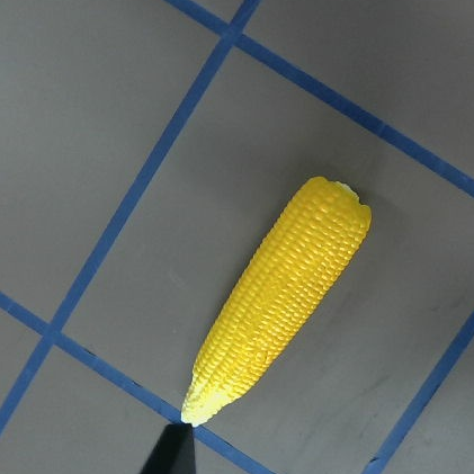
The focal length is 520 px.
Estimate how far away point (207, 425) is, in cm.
36.1
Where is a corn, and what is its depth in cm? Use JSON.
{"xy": [319, 232], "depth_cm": 30.4}
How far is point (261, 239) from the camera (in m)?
0.351
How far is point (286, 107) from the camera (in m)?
0.344
